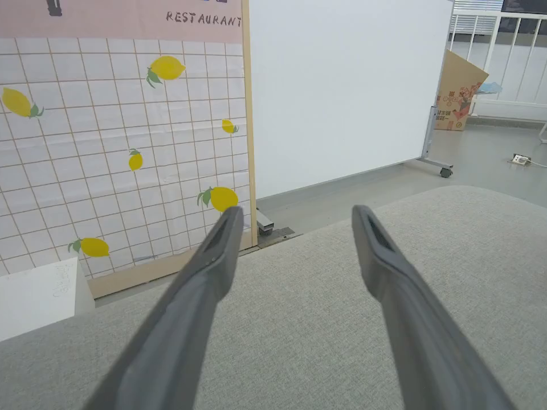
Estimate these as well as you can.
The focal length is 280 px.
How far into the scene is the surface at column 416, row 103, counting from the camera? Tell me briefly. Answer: The depth is 124.3 cm.
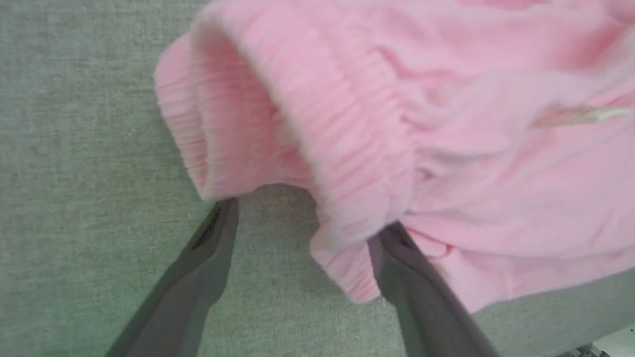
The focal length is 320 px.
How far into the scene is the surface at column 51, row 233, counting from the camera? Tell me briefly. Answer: The depth is 8.7 cm.
